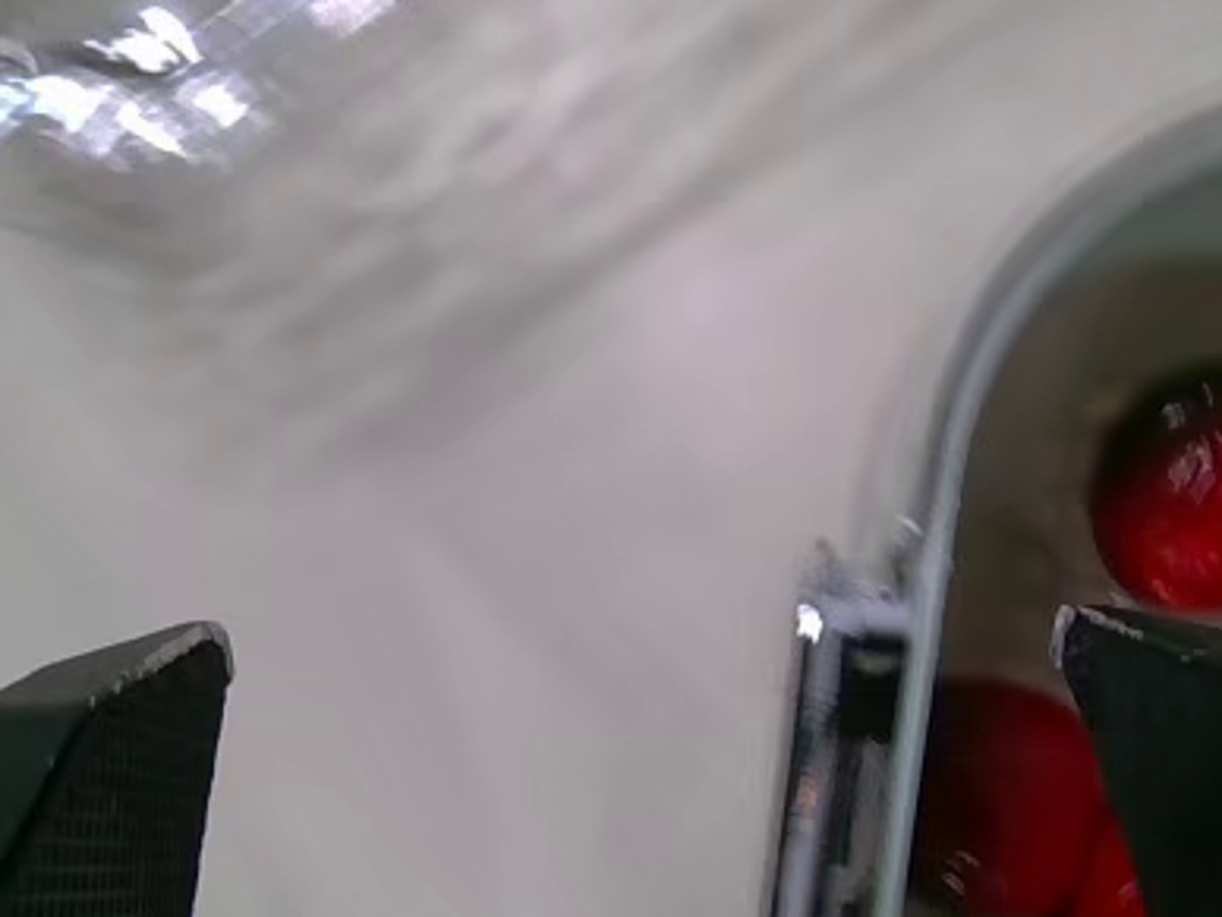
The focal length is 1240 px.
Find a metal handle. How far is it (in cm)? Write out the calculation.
Pixel: (848, 619)
Edges: (781, 786), (887, 798)
Apparent span = sqrt((887 - 781)^2 + (798 - 786)^2) = 107 px
True span ≈ 1.1 cm
Distance from the camera = focal length * true span / apparent span = 1240 * 1.1 / 107 = 12.7 cm
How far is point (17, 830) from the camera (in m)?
0.064
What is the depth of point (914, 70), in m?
0.188
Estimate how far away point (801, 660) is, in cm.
12.5
